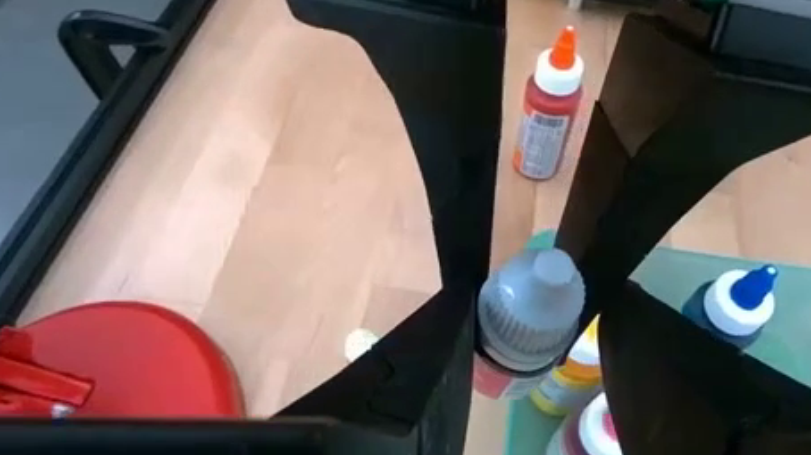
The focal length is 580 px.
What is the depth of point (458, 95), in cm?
8.9
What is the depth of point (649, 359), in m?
0.078
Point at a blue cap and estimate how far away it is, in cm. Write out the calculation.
Location: (752, 284)
Edges: (736, 304), (774, 266)
Span in the image = sqrt((774 - 736)^2 + (304 - 266)^2) = 54 px
Real span ≈ 2.4 cm
Distance from the camera = focal length * real span / span in the image = 580 * 2.4 / 54 = 25.8 cm
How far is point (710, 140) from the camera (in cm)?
8.9
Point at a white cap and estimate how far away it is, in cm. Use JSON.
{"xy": [597, 427], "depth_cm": 22.4}
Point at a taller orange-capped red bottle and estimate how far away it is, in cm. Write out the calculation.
Location: (554, 91)
Edges: (526, 95), (578, 108)
Span in the image = sqrt((578 - 526)^2 + (108 - 95)^2) = 54 px
Real span ≈ 3.3 cm
Distance from the camera = focal length * real span / span in the image = 580 * 3.3 / 54 = 35.4 cm
